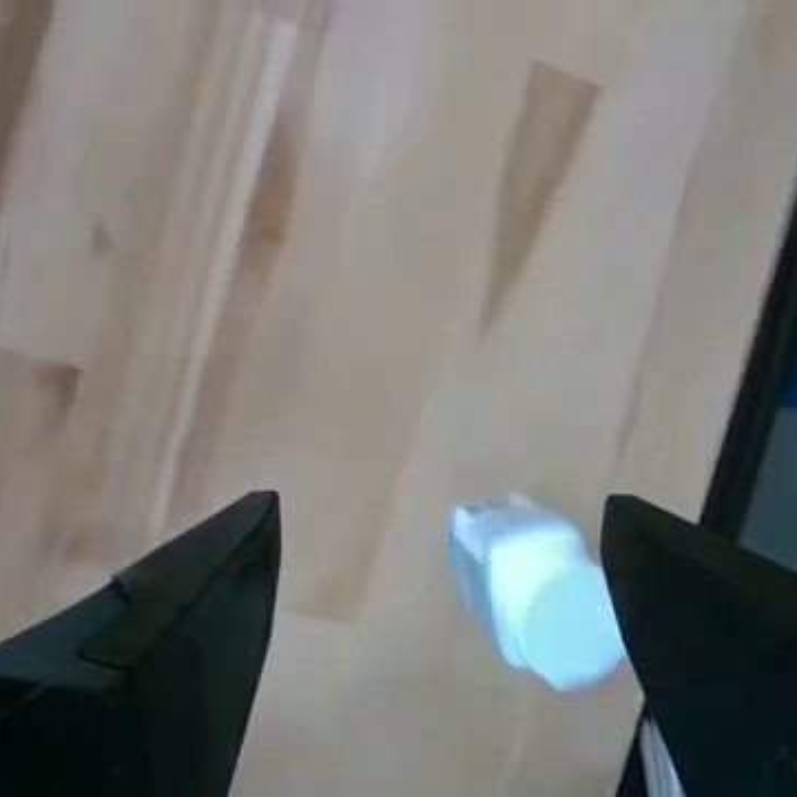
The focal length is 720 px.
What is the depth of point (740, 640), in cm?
7.2
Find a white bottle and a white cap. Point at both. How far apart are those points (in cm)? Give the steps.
White bottle: pixel (534, 594), depth ≈ 22.7 cm
White cap: pixel (570, 634), depth ≈ 22.9 cm
Gap across the image ≈ 1.8 cm
Depth gap = 22.9 - 22.7 = 0.2 cm
Distance = √(gap across the image² + depth gap²) = √(1.8² + 0.2²) = 1.8 cm
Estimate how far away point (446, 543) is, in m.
0.312
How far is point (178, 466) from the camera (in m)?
0.288
